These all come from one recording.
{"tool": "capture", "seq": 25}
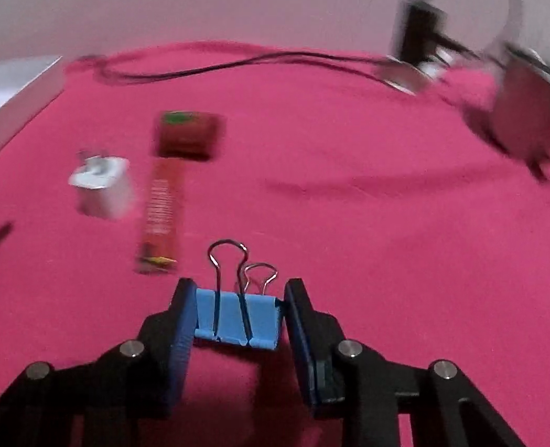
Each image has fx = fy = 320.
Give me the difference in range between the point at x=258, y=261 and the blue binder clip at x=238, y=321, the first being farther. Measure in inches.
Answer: 1.9
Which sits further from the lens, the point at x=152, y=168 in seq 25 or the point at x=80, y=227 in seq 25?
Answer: point at x=152, y=168 in seq 25
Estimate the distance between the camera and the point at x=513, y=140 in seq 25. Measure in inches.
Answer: 9.2
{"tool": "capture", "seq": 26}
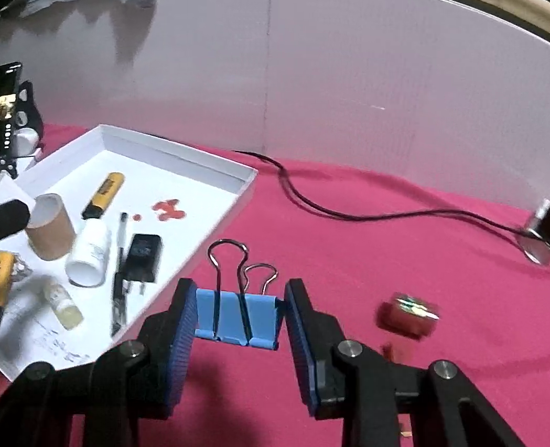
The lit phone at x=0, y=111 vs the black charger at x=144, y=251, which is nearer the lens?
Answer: black charger
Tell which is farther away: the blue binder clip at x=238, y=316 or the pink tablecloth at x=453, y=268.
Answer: pink tablecloth
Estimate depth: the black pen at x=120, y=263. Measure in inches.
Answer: 10.7
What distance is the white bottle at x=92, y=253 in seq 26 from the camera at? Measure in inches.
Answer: 9.4
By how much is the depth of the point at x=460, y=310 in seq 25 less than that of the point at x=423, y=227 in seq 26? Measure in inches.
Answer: 8.0
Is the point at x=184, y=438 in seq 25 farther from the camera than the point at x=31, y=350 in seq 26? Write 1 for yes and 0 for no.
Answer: 0
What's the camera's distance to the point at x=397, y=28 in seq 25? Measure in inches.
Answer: 13.8
